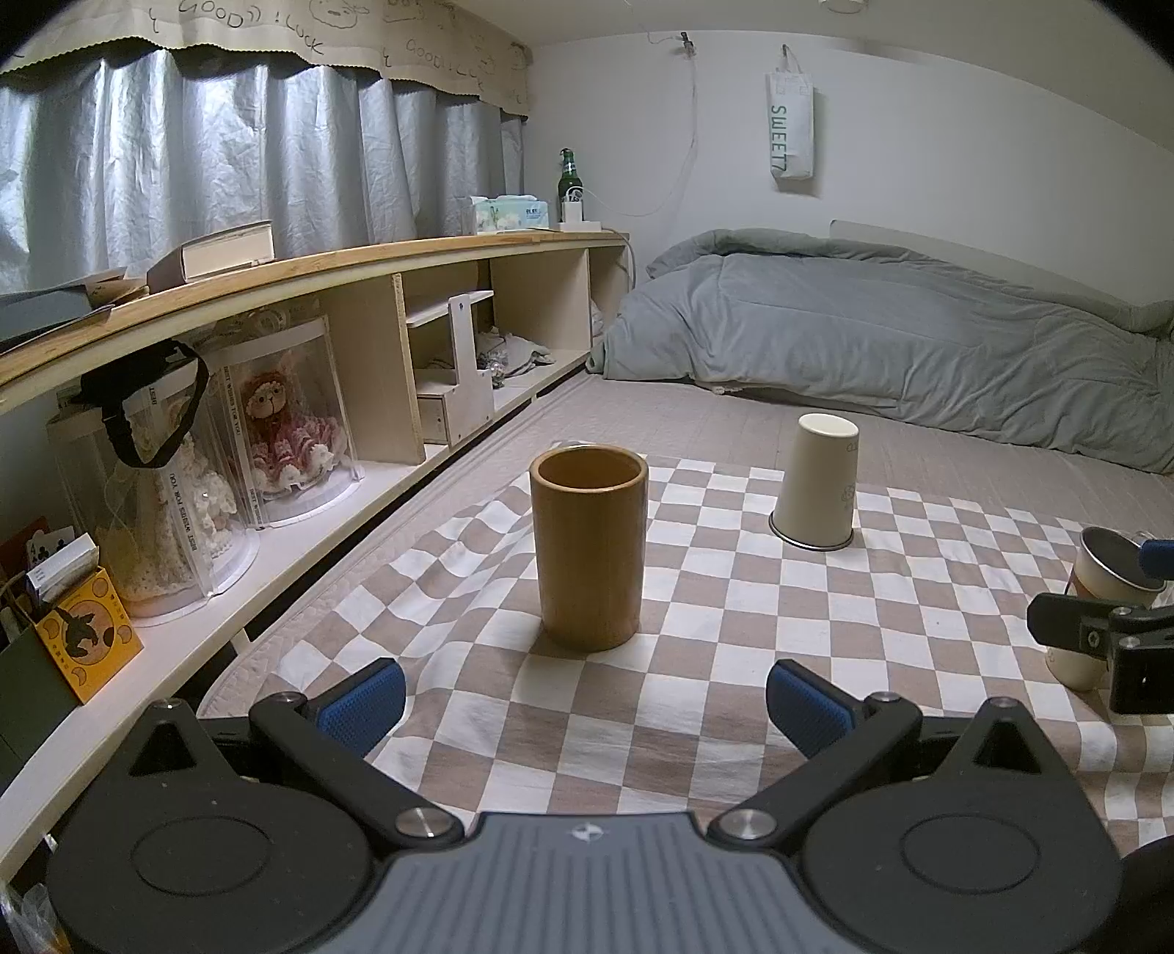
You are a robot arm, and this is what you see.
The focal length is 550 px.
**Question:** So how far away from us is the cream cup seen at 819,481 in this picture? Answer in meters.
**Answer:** 0.440 m.

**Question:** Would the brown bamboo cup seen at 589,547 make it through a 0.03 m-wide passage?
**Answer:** No.

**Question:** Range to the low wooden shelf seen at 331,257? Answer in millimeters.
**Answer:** 453 mm.

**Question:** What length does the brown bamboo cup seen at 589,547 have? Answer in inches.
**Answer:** 5.4 in.

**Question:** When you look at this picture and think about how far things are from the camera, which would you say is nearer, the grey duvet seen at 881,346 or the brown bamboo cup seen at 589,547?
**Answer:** The brown bamboo cup.

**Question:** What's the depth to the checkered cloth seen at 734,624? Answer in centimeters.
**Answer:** 37.7 cm.

